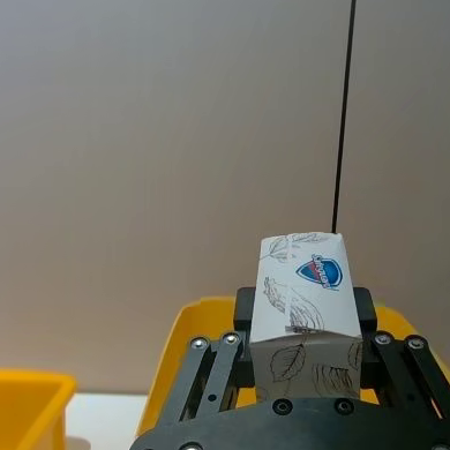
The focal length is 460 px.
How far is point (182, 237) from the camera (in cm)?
43.4
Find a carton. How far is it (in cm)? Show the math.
Pixel: (306, 335)
Opposite edges: (252, 317), (357, 313)
Apparent size = sqrt((357 - 252)**2 + (317 - 313)**2) = 105 px
Physical size ~ 3.5 cm
Distance from the camera = focal length * physical size / apparent size = 460 * 3.5 / 105 = 15.3 cm
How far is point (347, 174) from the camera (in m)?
0.43
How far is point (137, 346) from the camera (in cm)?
45.8
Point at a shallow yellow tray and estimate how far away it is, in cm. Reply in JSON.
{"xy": [209, 317], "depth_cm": 42.3}
